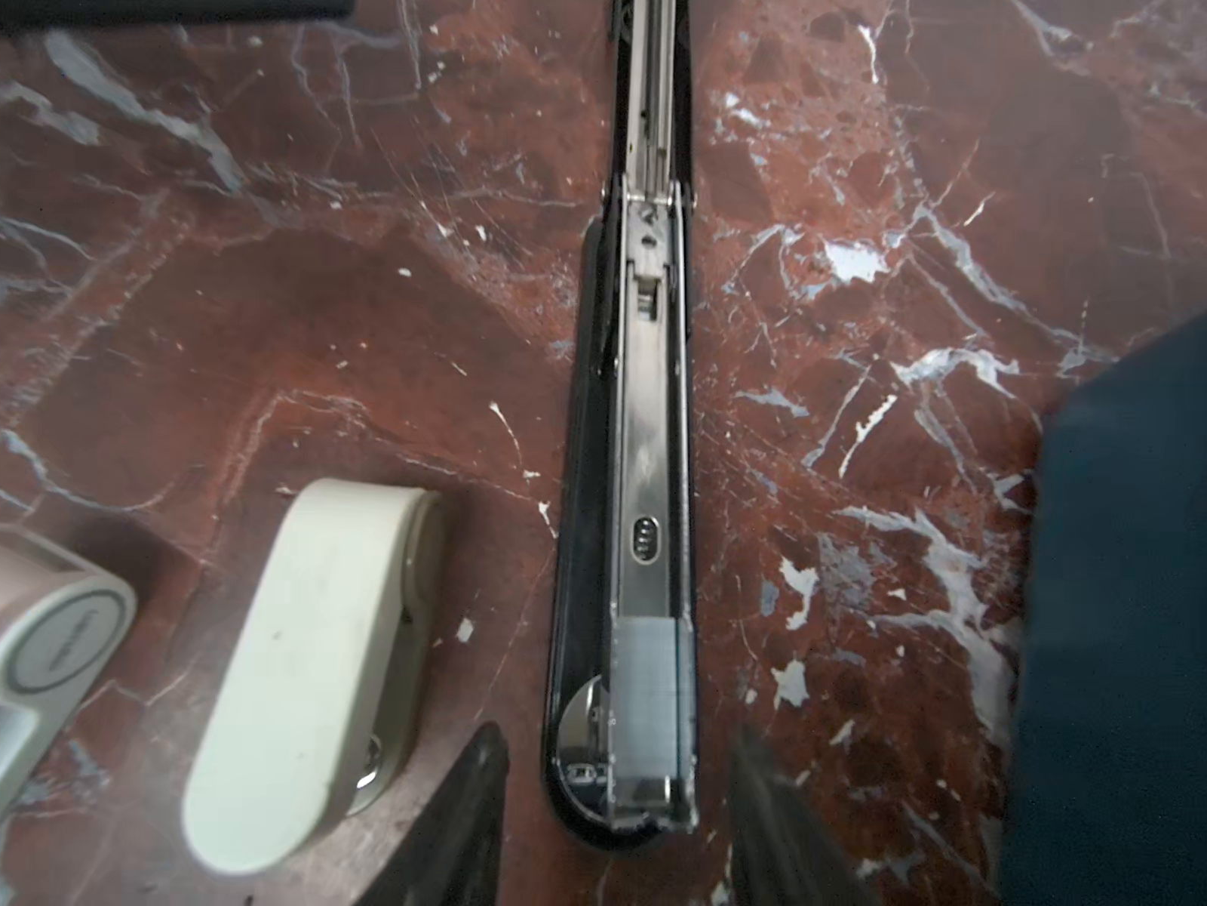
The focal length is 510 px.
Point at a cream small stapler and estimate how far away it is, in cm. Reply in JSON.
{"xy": [314, 719], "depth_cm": 8.7}
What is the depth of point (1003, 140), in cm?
18.9
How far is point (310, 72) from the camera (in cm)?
16.9
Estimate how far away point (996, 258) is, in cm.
17.4
